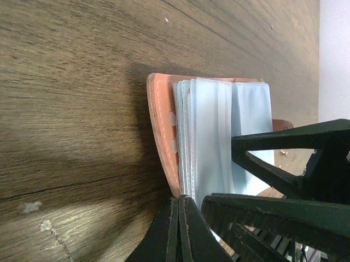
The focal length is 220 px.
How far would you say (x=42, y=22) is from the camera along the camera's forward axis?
0.223ft

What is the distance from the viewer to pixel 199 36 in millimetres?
137

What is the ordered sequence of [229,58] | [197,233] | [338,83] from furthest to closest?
1. [338,83]
2. [229,58]
3. [197,233]

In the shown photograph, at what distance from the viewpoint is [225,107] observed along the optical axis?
0.130m

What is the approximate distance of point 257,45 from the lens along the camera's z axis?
218 mm

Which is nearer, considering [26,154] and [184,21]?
[26,154]

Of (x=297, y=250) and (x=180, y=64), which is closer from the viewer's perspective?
(x=180, y=64)

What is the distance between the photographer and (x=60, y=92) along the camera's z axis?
7.2 centimetres

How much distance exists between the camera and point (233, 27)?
17.4 cm

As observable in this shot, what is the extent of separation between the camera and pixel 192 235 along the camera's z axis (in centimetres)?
6.0

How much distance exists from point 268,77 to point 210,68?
0.132m

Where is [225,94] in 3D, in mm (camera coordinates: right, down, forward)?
(30, -24, 130)

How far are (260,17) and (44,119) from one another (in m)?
0.235

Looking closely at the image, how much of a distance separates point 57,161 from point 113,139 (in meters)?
0.023

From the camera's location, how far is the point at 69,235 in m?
0.076

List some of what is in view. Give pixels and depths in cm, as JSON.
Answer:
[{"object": "card holder", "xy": [161, 125], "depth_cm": 9.1}]

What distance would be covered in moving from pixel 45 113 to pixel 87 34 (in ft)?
0.110

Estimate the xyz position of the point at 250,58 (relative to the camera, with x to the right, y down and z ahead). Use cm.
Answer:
(7.0, -7.2, 20.4)
